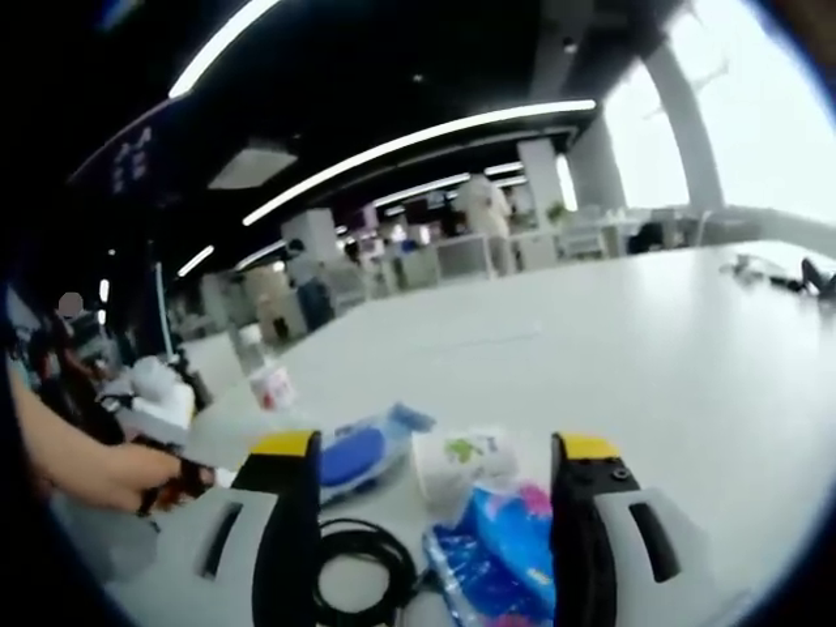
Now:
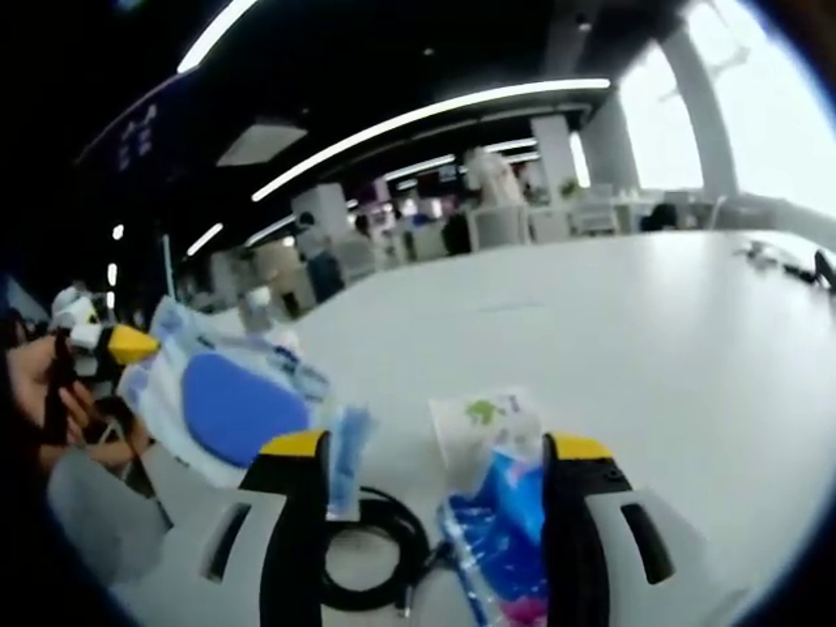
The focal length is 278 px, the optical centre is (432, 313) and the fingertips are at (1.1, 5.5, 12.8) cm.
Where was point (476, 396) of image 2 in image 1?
[458, 434]
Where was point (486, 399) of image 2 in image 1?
[466, 438]
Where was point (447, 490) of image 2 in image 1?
[429, 521]
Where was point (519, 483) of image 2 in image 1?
[496, 515]
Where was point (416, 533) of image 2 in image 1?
[403, 560]
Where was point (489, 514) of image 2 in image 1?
[469, 541]
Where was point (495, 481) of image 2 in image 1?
[474, 512]
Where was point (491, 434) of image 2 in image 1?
[469, 472]
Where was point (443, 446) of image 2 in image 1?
[424, 482]
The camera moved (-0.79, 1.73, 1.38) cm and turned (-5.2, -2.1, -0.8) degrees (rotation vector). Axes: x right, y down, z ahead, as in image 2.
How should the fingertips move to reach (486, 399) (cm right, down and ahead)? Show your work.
In image 1: (466, 438)
Lens distortion: small
Corrected for the turn = (466, 438) rotated by (5.2, 2.1, 0.8) degrees = (473, 410)
Disparity in x = 473 - 486 = -13 px
Pixels from centre = 473 - 432 = 41 px
Depth = (focal length × move right - pixels from centre × move ahead) / disparity = (278 × (-0.79) - 41 × 1.38) / (-13) = (-219.62 - 56.58) / (-13) = -276.2 / (-13) = 21.2 cm
Right of the camera ≈ 4.4 cm
Down from the camera ≈ 6.8 cm
From the fingertips = (right, down, depth) - fingertips = (4.4, 6.8, 21.2) - (1.1, 5.5, 12.8) = (3.3, 1.3, 8.4) cm
Is that point where the fingertips would close? no
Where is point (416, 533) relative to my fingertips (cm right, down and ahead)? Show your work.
In image 1: (403, 560)
Lens distortion: too large to triangulate
Estimated depth ≈ 14.9 cm
Right of the camera ≈ -1.1 cm
Down from the camera ≈ 15.4 cm
From the fingertips = (right, down, depth) - fingertips = (-1.1, 15.4, 14.9) - (1.1, 5.5, 12.8) = (-2.2, 9.9, 2.1) cm
Is that point where the fingertips would close? no
